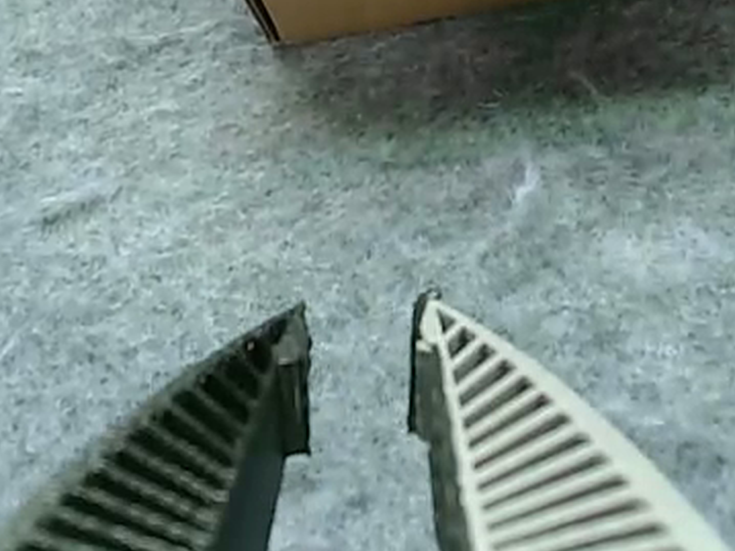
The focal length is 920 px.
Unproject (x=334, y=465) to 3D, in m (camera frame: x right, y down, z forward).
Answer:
(-0.006, 0.034, 0.169)

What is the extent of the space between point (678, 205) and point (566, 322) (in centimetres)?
3.0

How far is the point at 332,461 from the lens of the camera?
16.9cm

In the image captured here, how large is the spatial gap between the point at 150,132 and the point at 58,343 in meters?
0.048

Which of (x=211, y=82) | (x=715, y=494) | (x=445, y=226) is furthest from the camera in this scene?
(x=211, y=82)

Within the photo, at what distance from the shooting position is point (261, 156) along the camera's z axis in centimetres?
19.1

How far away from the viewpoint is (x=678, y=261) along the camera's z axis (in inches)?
6.62

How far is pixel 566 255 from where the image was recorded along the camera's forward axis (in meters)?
0.172

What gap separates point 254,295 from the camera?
0.595 ft

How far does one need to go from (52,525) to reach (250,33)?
0.442 ft

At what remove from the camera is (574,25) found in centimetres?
18.6

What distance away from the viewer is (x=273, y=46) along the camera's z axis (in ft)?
0.650

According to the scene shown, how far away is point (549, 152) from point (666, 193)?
0.075 ft

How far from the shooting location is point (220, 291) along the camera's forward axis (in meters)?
0.183

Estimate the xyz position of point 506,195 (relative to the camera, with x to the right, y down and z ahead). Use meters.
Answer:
(0.027, -0.015, 0.178)

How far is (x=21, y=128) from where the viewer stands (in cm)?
20.4

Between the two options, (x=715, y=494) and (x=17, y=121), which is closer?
(x=715, y=494)

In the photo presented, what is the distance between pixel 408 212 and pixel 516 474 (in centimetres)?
9.0

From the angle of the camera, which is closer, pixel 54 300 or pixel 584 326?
pixel 584 326

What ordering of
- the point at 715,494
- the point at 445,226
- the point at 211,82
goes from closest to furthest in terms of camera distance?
the point at 715,494
the point at 445,226
the point at 211,82

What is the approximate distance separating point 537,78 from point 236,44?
6.6 cm

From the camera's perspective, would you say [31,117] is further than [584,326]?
Yes

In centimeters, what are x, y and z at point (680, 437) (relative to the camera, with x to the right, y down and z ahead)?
(5.3, 2.7, 15.9)
